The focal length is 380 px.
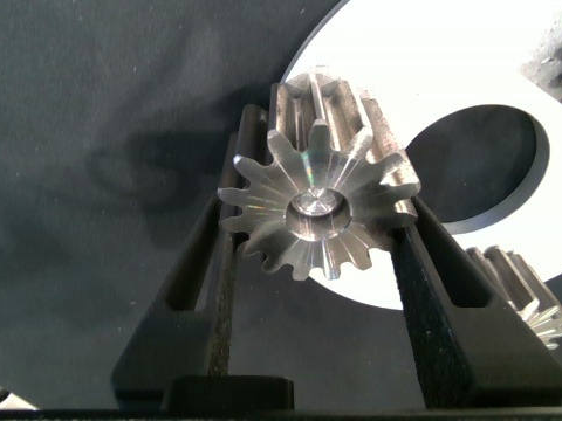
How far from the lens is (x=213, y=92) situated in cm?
12.0

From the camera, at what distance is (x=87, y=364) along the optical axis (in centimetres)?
20.5

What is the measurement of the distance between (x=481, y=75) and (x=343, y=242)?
2.46 inches

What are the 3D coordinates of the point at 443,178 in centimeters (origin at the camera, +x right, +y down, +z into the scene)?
(5.8, -1.1, 13.6)

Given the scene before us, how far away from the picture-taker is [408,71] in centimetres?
10.8

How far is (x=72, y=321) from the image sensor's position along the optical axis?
0.184 meters

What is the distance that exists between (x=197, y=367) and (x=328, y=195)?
5.4 centimetres

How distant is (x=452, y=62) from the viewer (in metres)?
0.106

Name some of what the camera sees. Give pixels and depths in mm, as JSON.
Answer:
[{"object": "white disc plate", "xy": [445, 70], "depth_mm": 107}, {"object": "larger gear", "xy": [308, 211], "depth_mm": 103}]

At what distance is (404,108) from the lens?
11.5cm

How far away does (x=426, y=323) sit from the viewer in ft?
0.272

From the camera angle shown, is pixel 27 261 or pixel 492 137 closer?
pixel 492 137

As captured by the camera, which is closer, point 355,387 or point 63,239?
point 63,239

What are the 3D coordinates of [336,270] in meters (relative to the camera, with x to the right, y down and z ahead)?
(0.016, 0.017, 0.107)

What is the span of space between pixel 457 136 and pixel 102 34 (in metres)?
0.115

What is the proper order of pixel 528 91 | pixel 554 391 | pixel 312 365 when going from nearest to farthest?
pixel 554 391 < pixel 528 91 < pixel 312 365

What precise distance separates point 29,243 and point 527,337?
17.3cm

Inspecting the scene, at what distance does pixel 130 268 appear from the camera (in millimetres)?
164
